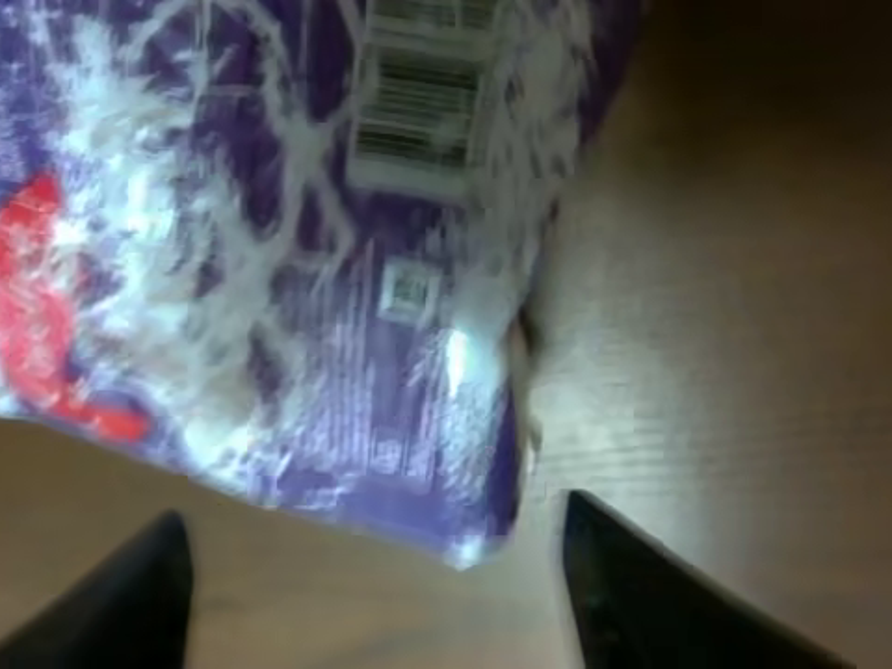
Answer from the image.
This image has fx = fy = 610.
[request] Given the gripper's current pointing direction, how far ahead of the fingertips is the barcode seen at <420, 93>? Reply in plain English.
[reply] Moving straight along its axis, the tool tip reaches the level of the barcode seen at <420, 93> after 2.3cm.
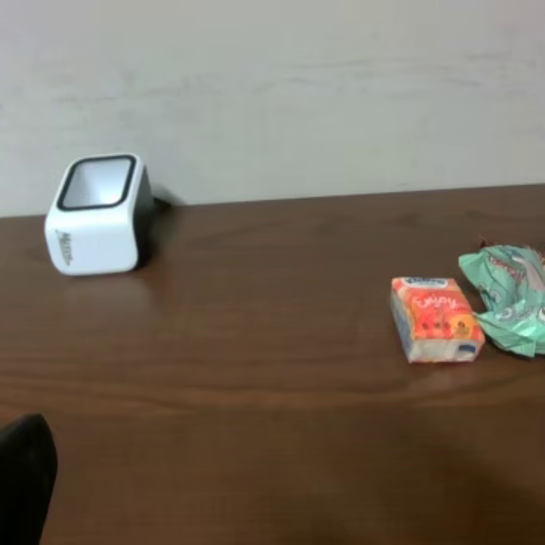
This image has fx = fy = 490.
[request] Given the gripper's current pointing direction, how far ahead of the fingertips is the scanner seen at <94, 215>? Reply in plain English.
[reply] Moving straight along its axis, the tool tip reaches the level of the scanner seen at <94, 215> after 37.2cm.
